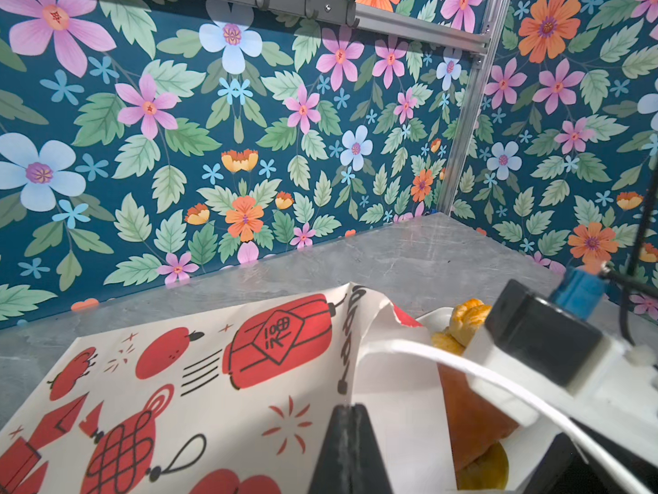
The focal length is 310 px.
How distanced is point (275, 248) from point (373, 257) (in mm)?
203

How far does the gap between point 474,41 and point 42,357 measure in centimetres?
90.9

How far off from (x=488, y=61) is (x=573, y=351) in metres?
0.811

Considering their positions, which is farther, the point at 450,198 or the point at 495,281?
the point at 450,198

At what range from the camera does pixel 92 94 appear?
40.0cm

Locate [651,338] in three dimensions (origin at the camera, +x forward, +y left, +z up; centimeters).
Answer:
(47.9, -55.9, -14.8)

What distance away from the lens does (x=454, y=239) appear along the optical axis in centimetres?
73.3

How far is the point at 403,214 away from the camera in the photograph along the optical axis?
81.9 cm

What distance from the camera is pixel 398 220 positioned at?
2.696ft

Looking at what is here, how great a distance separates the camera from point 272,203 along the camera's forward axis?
59.5cm

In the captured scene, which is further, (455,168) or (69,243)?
(455,168)

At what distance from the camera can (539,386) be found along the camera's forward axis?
107mm

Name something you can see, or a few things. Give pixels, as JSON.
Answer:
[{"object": "paper bag", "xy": [198, 384]}]

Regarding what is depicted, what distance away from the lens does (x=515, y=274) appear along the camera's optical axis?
2.025 feet

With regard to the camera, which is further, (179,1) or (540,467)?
(179,1)

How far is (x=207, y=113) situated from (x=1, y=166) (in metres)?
0.238

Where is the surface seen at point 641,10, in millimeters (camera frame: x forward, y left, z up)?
(485, -541, 381)

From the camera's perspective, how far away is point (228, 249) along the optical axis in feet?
1.911
